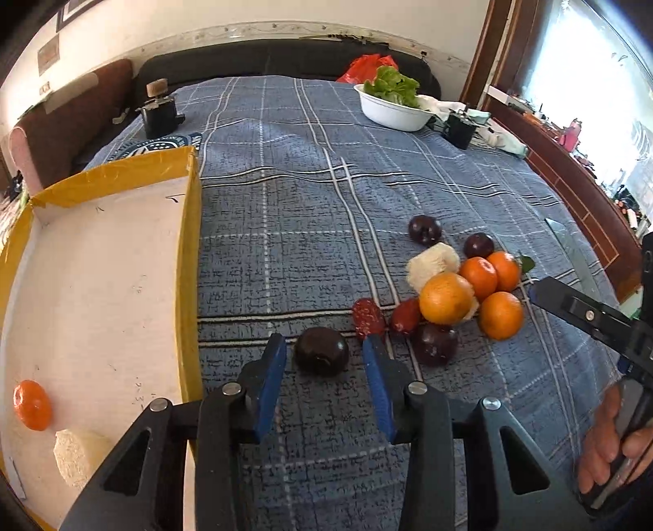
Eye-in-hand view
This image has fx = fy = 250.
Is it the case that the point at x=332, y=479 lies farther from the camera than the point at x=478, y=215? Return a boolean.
false
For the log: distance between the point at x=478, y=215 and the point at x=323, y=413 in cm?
26.5
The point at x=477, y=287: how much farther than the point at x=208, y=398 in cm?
9.4
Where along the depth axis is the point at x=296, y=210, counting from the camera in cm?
20.9
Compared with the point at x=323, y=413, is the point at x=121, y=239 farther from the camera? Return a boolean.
true
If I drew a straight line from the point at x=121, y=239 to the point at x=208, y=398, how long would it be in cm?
17.9
